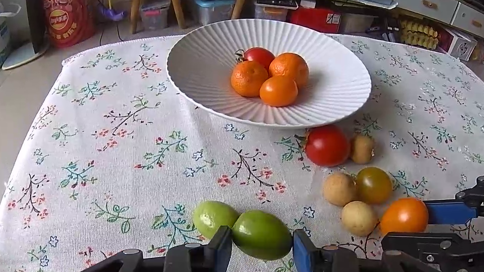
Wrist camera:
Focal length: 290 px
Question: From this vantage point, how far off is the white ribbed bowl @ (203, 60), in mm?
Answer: approx. 290 mm

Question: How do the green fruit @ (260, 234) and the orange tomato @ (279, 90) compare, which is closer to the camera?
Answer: the green fruit

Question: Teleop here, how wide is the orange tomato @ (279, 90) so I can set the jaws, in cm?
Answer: approx. 3.6 cm

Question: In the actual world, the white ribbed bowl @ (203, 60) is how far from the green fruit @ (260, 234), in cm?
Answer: approx. 21.8 cm

